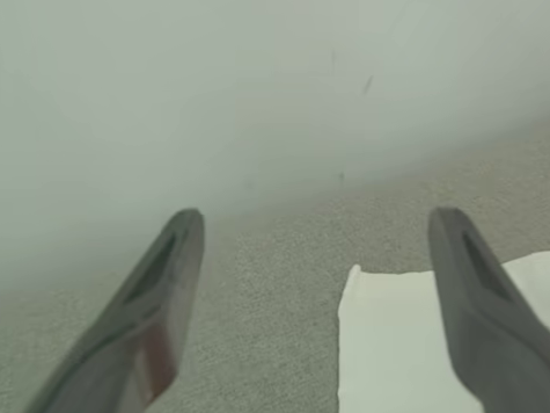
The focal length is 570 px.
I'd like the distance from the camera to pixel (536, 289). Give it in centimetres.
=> 29.2 cm, roughly.
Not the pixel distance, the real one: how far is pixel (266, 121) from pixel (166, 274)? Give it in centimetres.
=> Around 39.6 cm.
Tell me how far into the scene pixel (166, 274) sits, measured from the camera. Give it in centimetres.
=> Somewhere near 9.2 cm.
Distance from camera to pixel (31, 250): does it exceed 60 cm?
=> Nope
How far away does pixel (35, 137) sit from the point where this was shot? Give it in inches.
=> 16.3 in from the camera.
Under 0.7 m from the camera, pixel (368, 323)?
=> Yep
